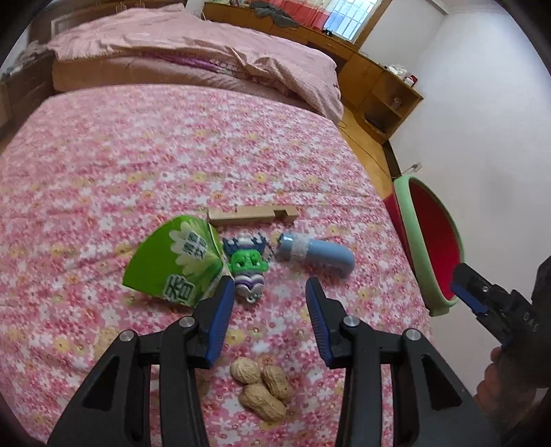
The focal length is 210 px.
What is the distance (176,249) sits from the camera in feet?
0.35

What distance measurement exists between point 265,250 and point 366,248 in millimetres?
111

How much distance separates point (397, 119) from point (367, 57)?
1.18 meters

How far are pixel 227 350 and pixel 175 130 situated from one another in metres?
0.22

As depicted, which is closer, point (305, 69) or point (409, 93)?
point (305, 69)

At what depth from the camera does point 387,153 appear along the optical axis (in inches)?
75.61

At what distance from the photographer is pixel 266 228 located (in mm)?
173

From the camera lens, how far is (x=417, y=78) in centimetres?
164.0

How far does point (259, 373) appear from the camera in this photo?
0.347ft

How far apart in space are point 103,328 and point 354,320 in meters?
0.14

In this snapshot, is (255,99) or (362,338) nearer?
(362,338)

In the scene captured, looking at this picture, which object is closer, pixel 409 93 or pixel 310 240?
pixel 310 240

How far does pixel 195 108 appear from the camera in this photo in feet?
0.76

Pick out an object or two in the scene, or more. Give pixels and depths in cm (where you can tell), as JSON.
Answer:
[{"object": "pale blue tube", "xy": [315, 254], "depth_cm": 15.5}, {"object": "bed", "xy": [103, 155], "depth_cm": 14.8}, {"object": "crumpled green carton", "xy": [174, 260], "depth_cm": 10.6}, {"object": "folded pink quilt", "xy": [193, 52]}, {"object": "wooden block", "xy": [253, 214], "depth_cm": 16.3}]

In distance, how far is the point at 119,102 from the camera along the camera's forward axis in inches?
7.62

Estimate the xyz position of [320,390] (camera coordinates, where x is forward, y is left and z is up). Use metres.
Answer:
(0.116, -0.034, -0.116)

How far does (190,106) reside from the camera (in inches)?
9.07

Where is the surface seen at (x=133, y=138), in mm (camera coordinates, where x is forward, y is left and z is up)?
(173, 146, 94)
